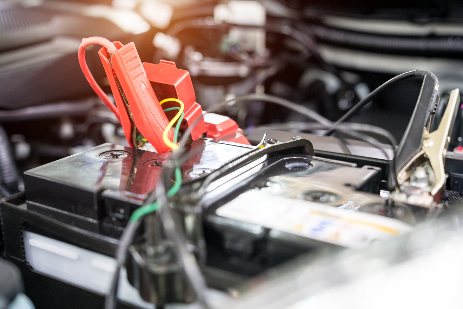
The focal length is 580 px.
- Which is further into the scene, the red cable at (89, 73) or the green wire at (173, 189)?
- The red cable.
